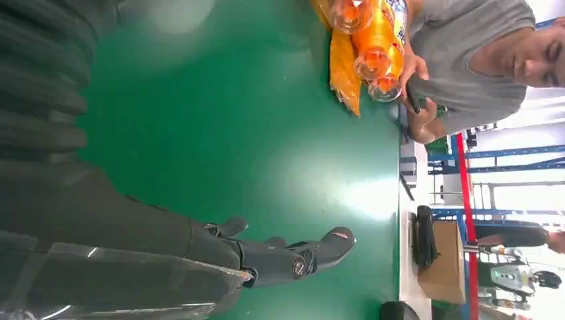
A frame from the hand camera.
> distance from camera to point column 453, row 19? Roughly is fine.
78 centimeters
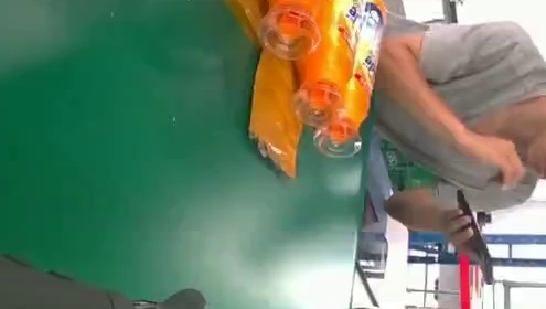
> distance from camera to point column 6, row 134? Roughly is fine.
24 centimeters
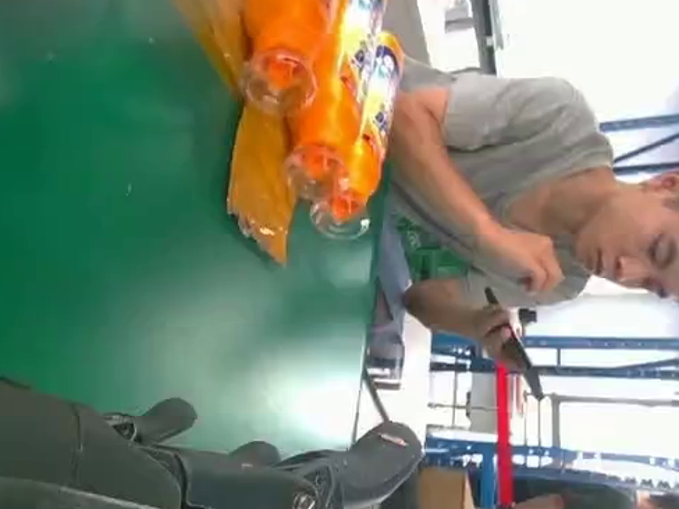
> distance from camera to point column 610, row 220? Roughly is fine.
86 centimeters
